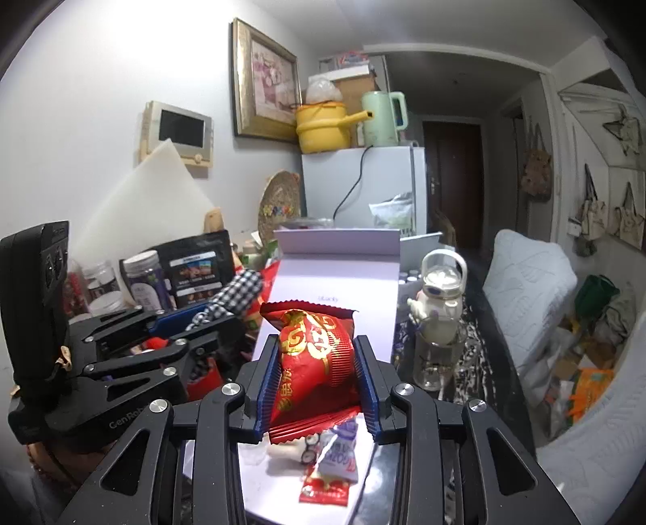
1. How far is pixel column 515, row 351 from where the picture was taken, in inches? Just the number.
16
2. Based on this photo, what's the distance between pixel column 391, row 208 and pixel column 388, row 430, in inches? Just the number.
24
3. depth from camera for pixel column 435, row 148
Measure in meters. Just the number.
2.99
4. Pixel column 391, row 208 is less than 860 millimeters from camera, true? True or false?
True.
